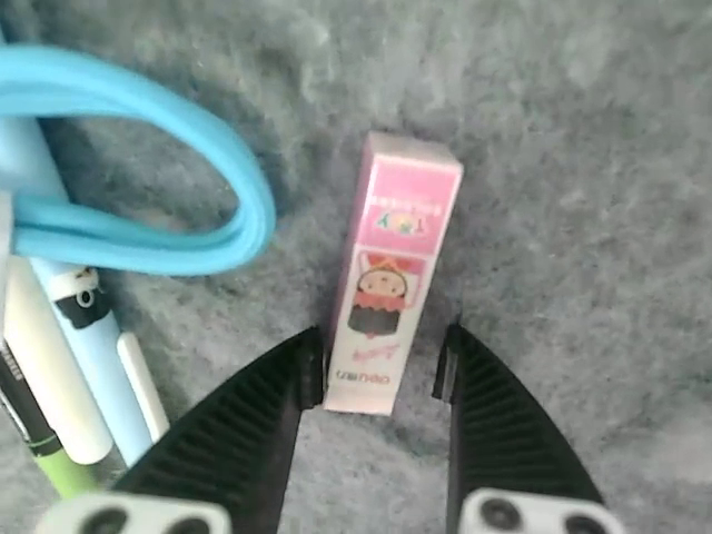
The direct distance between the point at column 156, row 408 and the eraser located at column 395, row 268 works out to 8.2 centimeters.
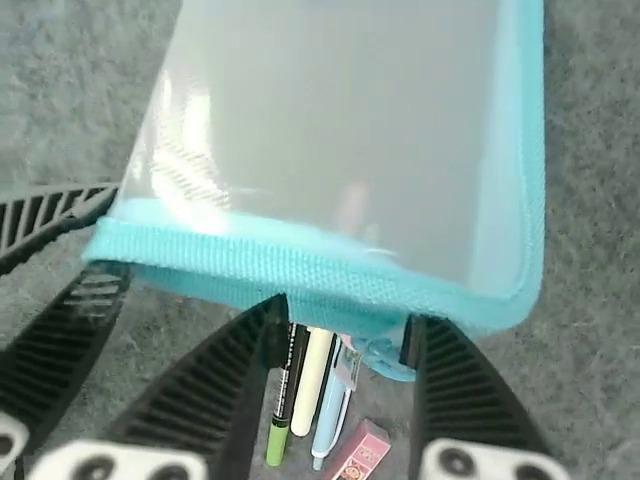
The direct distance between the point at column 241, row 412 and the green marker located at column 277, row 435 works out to 18.0 centimeters.
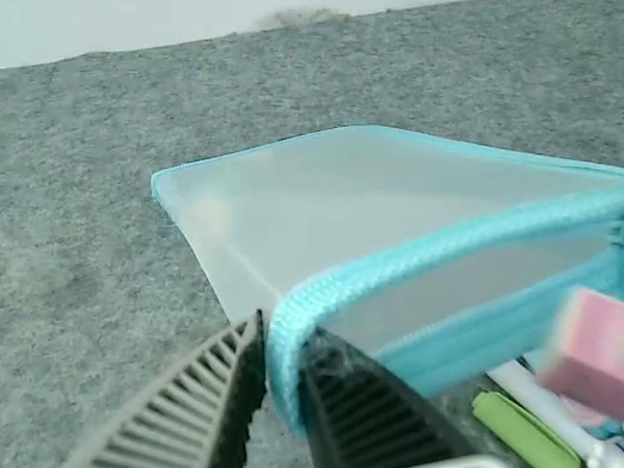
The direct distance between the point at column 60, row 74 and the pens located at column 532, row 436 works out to 43.4 centimeters.
